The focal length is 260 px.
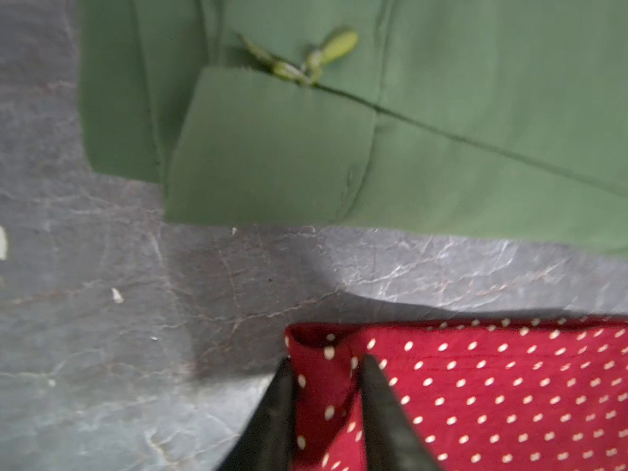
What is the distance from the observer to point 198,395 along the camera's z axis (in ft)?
0.32

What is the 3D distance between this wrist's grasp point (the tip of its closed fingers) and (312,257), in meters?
0.04

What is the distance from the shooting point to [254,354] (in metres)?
0.10

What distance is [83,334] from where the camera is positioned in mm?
88

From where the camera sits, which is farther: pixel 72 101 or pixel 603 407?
pixel 603 407

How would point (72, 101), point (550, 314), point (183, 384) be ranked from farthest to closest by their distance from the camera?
point (550, 314)
point (183, 384)
point (72, 101)

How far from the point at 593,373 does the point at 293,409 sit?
0.522ft

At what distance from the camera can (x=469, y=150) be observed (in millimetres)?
59

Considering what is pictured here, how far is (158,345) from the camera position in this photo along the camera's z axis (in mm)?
92

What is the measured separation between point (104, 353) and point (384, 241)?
0.330ft

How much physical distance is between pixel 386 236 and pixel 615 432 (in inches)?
7.21

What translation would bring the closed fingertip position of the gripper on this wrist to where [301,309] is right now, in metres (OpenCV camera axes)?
(-0.010, -0.021, 0.003)

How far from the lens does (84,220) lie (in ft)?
0.27

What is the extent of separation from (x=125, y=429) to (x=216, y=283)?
0.06 m

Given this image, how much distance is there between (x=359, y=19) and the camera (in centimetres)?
5.1

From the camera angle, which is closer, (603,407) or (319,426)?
(319,426)

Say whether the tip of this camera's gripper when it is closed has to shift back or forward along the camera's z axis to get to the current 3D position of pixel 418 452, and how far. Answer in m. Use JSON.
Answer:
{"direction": "back", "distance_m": 0.036}

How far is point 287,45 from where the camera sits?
5.2 centimetres

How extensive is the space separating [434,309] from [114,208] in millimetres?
122

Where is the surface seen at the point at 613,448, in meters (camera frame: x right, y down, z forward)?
(0.173, 0.115, 0.147)

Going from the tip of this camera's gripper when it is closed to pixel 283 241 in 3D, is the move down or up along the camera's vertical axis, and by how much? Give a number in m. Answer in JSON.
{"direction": "up", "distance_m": 0.045}

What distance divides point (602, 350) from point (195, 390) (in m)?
0.19

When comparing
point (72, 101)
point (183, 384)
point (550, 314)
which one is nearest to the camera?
point (72, 101)

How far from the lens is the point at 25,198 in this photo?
0.08m

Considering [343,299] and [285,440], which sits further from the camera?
[343,299]

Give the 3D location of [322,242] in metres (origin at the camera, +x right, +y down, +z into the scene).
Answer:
(0.004, 0.002, 0.097)

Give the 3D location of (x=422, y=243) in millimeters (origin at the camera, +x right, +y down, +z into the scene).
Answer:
(45, 3, 105)
